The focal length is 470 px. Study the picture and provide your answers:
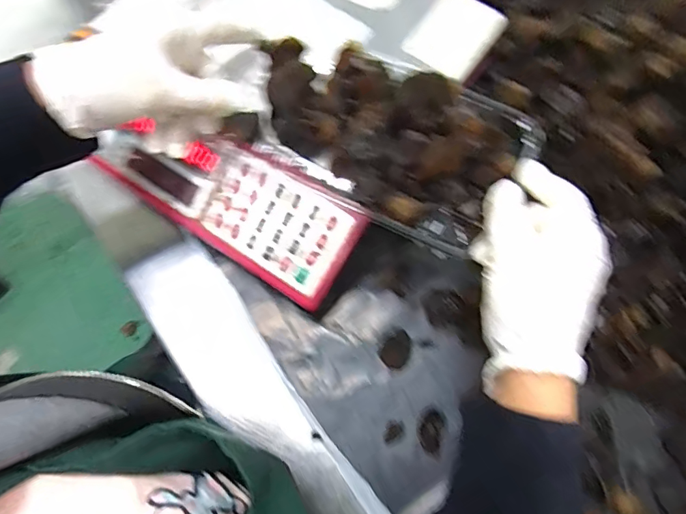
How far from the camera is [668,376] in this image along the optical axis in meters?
0.409

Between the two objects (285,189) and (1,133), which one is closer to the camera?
(1,133)

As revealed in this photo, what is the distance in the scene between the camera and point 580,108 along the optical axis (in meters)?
0.437

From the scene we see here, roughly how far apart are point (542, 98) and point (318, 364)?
327mm

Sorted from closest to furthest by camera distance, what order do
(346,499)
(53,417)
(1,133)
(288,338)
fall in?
(53,417)
(1,133)
(346,499)
(288,338)

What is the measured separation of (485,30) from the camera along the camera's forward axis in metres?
0.404

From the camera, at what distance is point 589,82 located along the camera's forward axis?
43.4cm

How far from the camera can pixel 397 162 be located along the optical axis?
1.075 ft

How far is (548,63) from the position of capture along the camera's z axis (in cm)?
44.6

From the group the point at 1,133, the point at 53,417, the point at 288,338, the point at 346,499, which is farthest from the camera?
the point at 288,338

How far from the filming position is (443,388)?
0.413m

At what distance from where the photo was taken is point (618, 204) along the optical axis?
1.400 ft

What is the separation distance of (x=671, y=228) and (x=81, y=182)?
57.9cm

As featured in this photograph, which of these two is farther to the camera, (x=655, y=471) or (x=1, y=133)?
(x=655, y=471)

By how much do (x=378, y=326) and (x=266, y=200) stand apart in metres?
0.154

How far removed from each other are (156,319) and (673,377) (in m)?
0.468

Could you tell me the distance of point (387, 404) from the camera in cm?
41.4

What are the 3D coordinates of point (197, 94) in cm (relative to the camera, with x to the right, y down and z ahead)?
(-10.2, -11.5, 33.0)

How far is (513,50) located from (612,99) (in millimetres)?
103

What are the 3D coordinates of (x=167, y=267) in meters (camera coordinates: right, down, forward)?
(-0.168, 0.010, 0.449)

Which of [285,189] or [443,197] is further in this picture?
[285,189]

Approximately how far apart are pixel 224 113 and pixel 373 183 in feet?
0.416

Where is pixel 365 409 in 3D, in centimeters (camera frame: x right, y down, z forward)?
(2.0, 13.5, 41.4)
